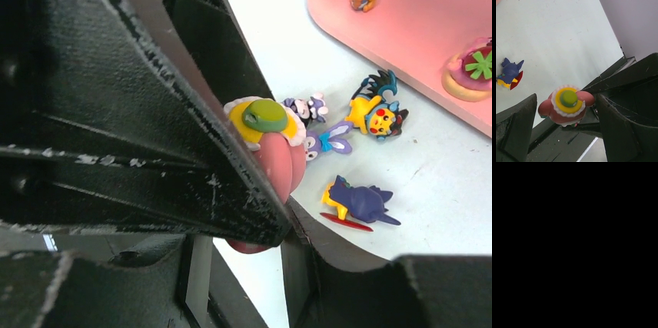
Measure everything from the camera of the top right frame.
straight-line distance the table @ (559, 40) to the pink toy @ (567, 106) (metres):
0.339
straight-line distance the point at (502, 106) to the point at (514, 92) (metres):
0.041
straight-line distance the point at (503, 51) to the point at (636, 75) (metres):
0.299
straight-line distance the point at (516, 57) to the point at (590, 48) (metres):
0.281
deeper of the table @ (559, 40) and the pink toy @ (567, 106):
table
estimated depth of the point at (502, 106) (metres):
0.286
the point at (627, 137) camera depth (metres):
0.075
